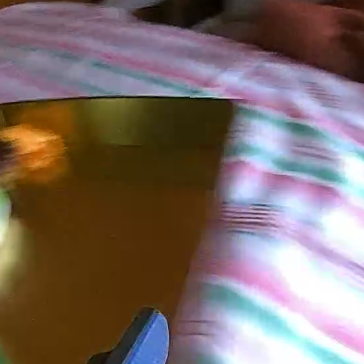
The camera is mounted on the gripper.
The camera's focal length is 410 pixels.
Of the spot at (33, 57) and the striped cloth seen at (304, 272), the lower depth value goes to the striped cloth seen at (304, 272).
The vector from the striped cloth seen at (304, 272) to the spot at (239, 335) has a length of 6.4 centimetres.
Between the spot at (44, 59) and the spot at (336, 202), the one lying at greater depth is the spot at (44, 59).
The spot at (162, 161) appears at a camera distance of 36.2 centimetres.
Taking depth into account, the spot at (213, 105) and the spot at (140, 116) are 7.0 centimetres apart.
